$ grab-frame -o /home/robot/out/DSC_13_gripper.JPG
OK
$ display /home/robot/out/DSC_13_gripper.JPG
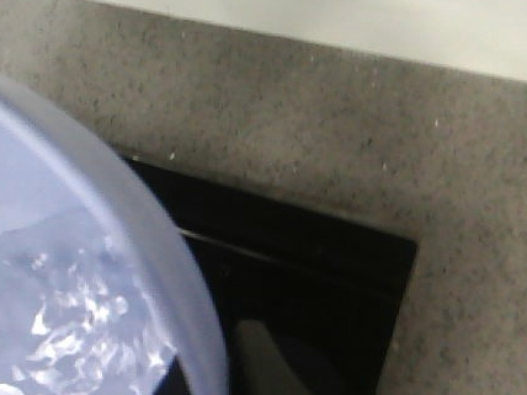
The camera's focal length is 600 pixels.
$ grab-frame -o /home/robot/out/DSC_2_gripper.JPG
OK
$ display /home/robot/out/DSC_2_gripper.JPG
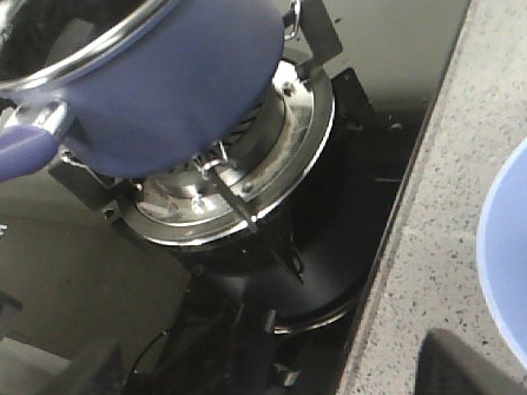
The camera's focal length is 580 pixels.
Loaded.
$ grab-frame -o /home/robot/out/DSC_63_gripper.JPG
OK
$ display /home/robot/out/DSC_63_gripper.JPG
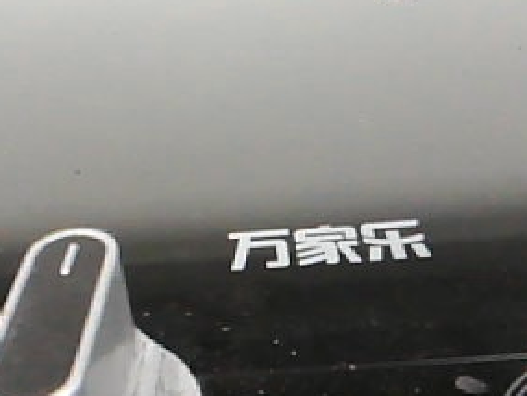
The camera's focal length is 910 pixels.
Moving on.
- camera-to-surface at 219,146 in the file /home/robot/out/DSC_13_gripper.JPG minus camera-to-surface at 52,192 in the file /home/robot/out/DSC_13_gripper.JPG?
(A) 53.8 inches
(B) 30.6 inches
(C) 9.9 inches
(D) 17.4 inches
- (C)
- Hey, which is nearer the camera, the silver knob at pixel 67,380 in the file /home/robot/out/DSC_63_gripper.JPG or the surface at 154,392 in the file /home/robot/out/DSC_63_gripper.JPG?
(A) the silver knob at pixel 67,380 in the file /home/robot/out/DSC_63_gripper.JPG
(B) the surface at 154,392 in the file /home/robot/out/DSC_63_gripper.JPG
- (A)
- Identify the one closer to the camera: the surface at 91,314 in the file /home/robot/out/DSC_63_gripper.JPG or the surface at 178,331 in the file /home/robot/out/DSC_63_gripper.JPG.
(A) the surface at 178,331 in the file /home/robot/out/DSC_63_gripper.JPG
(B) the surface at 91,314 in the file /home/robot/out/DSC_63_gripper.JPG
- (B)
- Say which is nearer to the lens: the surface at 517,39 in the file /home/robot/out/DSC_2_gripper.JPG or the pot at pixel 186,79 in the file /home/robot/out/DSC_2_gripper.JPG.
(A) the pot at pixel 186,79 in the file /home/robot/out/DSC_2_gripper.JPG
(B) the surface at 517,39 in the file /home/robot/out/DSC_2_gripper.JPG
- (A)
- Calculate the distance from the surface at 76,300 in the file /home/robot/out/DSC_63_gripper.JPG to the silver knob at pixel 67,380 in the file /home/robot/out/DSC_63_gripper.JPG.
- 0.7 inches.
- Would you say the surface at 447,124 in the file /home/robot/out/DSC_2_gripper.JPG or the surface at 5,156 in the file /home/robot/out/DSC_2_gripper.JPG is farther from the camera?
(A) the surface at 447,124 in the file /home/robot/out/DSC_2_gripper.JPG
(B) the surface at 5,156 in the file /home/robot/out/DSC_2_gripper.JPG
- (A)
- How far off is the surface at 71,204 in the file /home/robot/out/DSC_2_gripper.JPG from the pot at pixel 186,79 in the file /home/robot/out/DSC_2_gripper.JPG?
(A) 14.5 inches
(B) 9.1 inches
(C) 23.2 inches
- (B)
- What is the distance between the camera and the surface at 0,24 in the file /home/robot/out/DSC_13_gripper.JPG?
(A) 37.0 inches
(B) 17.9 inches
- (B)
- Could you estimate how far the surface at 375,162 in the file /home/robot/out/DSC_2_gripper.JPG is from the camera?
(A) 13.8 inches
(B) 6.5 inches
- (A)
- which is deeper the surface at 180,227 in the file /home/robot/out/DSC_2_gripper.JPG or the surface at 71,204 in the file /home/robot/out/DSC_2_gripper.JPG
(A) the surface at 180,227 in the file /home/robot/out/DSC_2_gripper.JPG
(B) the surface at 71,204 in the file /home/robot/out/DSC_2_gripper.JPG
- (B)
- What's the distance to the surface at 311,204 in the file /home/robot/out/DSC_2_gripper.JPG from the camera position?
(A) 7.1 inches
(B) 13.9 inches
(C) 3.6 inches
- (B)
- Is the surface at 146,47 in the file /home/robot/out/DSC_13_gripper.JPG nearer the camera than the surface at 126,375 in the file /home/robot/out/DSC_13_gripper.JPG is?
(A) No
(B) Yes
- (A)
